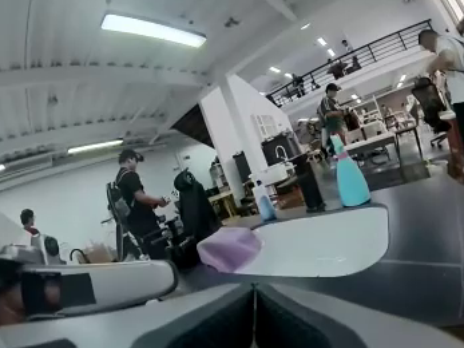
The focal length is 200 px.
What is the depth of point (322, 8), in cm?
210.1
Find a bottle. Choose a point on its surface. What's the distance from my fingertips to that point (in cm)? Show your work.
Where the fingertips would meet: pixel (241, 279), depth ≈ 10.7 cm
Bottle: pixel (352, 185), depth ≈ 52.2 cm
Forward = object depth − fingertip depth = 52.2 − 10.7 = 41.5 cm
Right of the fingertips ≈ 27.7 cm
Down from the fingertips ≈ -5.0 cm
Straight-line distance = √(forward² + right² + down²) = √(41.5² + 27.7² + (-5.0)²) = 50.1 cm
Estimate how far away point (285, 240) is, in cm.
61.1
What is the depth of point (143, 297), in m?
0.11
